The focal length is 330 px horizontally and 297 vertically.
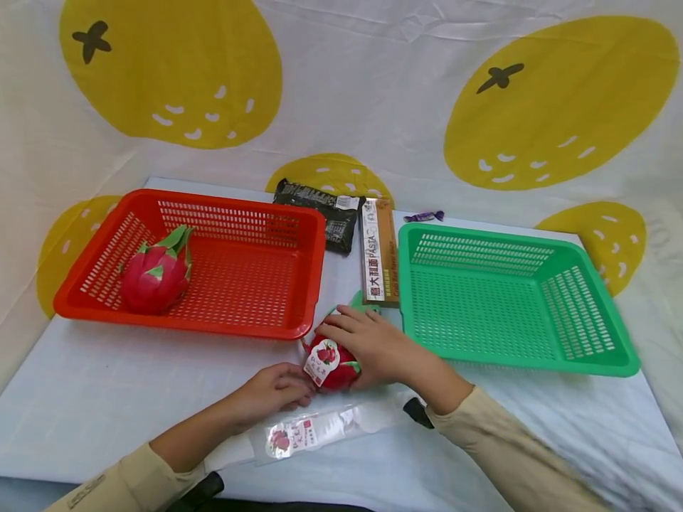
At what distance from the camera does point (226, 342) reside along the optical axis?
0.525 meters

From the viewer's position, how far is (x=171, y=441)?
0.346 metres

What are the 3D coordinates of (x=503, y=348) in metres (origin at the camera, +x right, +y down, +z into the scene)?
(0.282, 0.180, 0.586)

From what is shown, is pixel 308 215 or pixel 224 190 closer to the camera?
pixel 308 215

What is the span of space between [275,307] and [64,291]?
297 millimetres

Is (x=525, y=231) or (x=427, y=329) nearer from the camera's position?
(x=427, y=329)

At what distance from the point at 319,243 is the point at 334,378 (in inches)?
9.12

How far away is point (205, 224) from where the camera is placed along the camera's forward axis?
622mm

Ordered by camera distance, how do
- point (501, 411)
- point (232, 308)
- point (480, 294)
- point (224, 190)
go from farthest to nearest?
point (224, 190) → point (480, 294) → point (232, 308) → point (501, 411)

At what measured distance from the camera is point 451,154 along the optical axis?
0.631m

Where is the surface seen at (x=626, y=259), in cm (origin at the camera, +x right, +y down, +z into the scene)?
(57.9, 0.8, 68.7)

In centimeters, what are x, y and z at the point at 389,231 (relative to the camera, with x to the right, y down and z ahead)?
(9.8, -5.7, 68.4)

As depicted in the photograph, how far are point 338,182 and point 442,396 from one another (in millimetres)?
518

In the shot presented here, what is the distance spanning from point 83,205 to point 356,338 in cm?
51.1

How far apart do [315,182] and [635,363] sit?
2.118 feet

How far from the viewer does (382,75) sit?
530 mm

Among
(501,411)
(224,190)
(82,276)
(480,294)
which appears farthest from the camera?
(224,190)

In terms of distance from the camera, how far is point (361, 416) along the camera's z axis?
488 mm

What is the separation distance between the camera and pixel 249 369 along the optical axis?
509mm

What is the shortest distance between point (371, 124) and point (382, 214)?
0.204m

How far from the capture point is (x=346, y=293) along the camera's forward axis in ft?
2.027

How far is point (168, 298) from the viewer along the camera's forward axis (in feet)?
1.656

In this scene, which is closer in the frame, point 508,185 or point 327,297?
point 327,297
